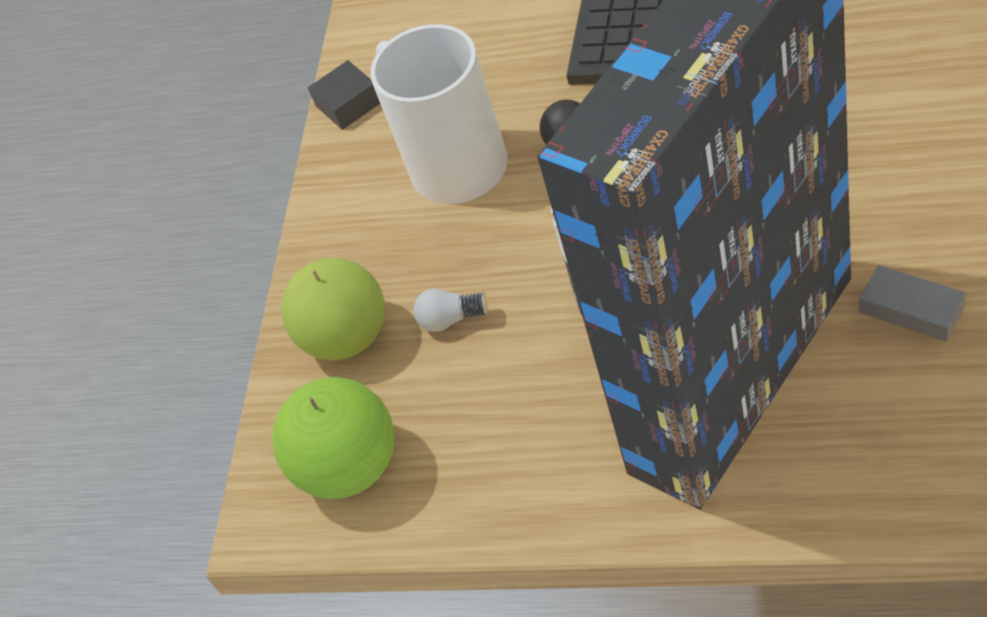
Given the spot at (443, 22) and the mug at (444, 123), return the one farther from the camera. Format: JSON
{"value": "spot at (443, 22)"}

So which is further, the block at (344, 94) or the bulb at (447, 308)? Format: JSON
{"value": "block"}

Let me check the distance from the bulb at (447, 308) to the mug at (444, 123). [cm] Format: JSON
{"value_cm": 13.0}

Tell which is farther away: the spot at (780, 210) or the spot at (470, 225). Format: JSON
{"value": "spot at (470, 225)"}

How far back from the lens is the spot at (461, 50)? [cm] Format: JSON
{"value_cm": 99.6}

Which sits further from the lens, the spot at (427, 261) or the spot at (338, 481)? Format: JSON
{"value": "spot at (427, 261)"}

